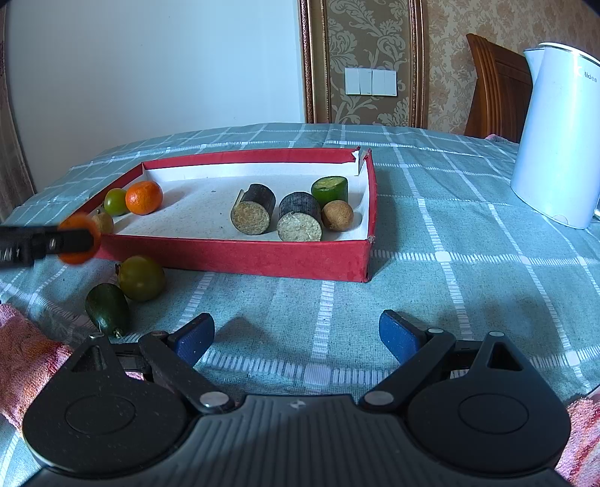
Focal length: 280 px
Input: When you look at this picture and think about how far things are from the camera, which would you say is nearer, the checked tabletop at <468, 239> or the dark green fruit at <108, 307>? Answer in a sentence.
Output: Out of the checked tabletop at <468, 239> and the dark green fruit at <108, 307>, closest to the camera is the dark green fruit.
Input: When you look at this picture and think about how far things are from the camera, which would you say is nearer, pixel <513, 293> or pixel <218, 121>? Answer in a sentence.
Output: Out of pixel <513, 293> and pixel <218, 121>, closest to the camera is pixel <513, 293>.
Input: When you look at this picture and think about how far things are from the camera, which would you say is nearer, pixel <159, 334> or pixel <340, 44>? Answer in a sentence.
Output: Out of pixel <159, 334> and pixel <340, 44>, closest to the camera is pixel <159, 334>.
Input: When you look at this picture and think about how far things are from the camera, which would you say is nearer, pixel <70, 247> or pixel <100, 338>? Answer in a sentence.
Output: Out of pixel <70, 247> and pixel <100, 338>, closest to the camera is pixel <100, 338>.
